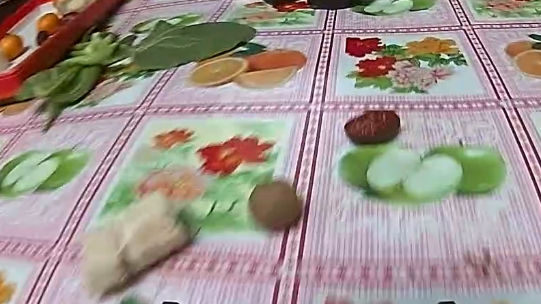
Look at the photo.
[INFO] the round brown kiwi-like fruit seen at (275, 205) ↔ the flowered tablecloth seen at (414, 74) distance: 6.3 in
[INFO] width of the round brown kiwi-like fruit: 1.0 in
[INFO] the round brown kiwi-like fruit-the flowered tablecloth closer to camera: The round brown kiwi-like fruit
[INFO] camera depth of the wrinkled red date: 8.7 in
